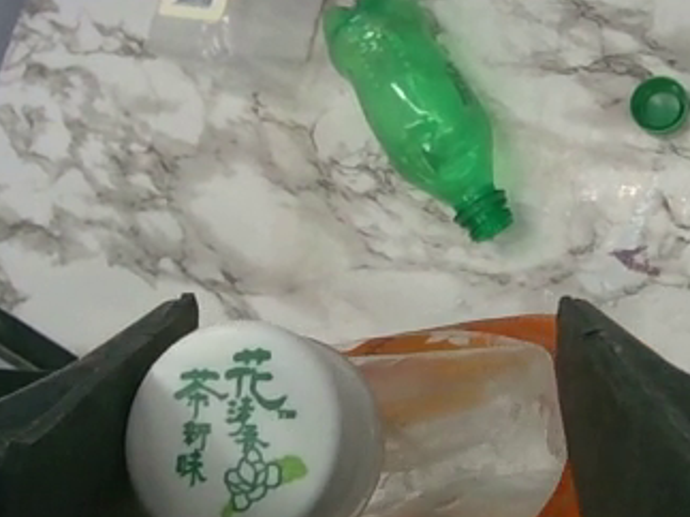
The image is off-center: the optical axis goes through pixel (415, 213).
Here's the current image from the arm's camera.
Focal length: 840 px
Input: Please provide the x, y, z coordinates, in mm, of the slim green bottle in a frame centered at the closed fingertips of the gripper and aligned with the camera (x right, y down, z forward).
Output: (14, -69, 302)
